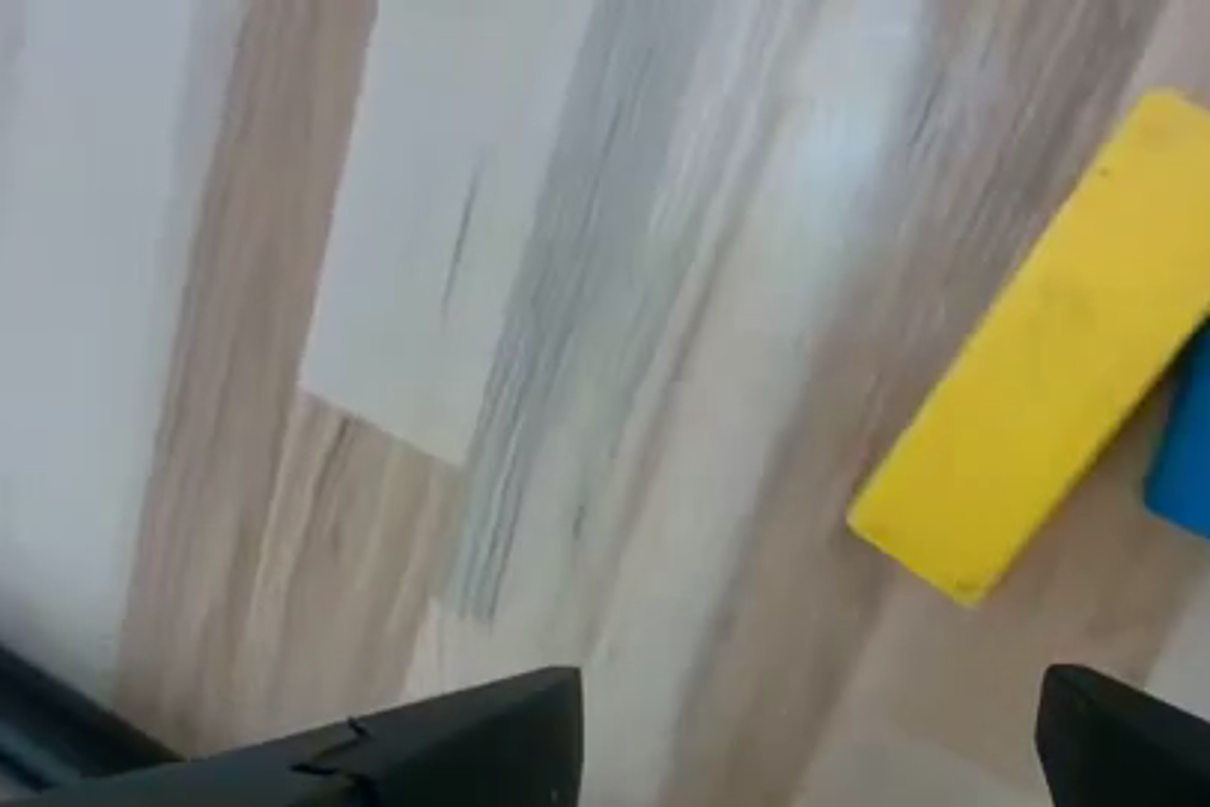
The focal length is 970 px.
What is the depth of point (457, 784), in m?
0.076
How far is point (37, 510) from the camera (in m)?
0.247
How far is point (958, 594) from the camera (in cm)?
15.5
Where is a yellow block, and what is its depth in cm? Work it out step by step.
Location: (1181, 198)
Edge pixels: (1001, 292), (1142, 398)
Apparent size = √((1142 − 1001)² + (398 − 292)²) = 176 px
True size ≈ 2.6 cm
Distance from the camera = focal length × true size ÷ apparent size = 970 × 2.6 ÷ 176 = 14.3 cm
